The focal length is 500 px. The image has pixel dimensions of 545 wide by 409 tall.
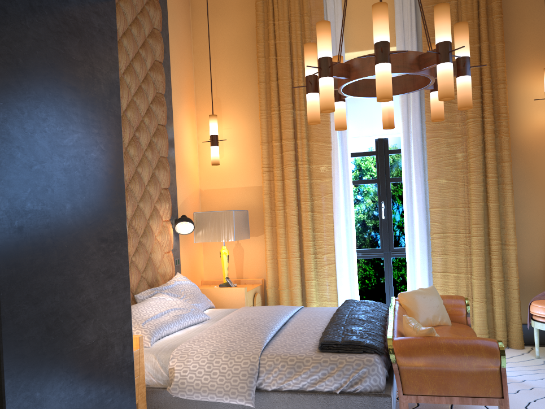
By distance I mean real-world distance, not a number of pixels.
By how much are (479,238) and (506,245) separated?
26 centimetres

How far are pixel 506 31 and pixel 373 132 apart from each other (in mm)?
1568

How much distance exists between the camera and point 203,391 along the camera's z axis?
2835 millimetres

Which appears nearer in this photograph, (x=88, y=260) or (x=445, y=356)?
(x=88, y=260)

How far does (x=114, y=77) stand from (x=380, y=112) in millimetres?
4037

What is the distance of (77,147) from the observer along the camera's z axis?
1493mm

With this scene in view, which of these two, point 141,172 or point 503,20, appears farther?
point 503,20

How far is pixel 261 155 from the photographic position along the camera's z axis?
5.23m

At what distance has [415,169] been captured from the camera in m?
4.88

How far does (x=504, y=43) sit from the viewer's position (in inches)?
184

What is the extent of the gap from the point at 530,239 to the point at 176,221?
3367mm

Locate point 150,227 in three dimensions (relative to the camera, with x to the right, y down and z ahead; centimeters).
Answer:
(-104, 20, 428)

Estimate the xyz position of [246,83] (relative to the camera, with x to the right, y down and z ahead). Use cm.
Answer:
(-28, -131, 549)

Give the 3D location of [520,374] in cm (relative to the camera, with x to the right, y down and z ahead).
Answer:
(194, 133, 386)

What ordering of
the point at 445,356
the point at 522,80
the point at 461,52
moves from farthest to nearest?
1. the point at 522,80
2. the point at 461,52
3. the point at 445,356

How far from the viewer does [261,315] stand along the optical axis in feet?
12.1

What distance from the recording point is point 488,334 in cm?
465

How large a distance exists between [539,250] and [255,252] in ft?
9.24

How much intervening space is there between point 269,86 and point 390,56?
244 centimetres

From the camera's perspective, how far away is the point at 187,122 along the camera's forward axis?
17.7 ft

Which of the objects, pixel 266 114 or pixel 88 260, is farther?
pixel 266 114

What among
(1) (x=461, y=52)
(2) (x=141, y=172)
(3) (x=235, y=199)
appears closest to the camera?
(1) (x=461, y=52)

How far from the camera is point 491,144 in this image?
465 centimetres
